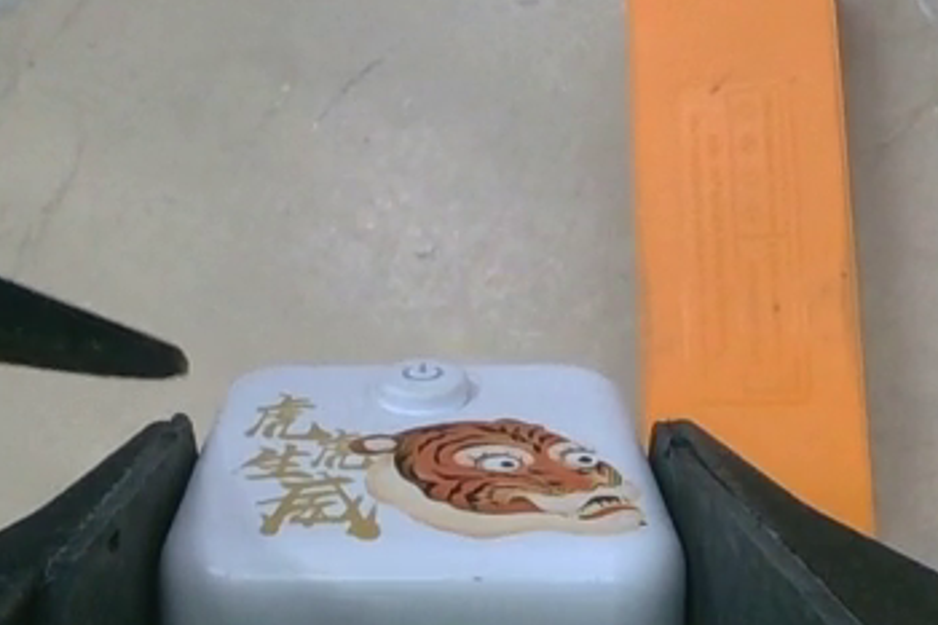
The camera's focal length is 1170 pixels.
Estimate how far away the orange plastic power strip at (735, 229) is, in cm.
26.5
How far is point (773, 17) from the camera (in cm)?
27.6
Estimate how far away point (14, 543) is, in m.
0.10
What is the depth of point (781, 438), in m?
0.26
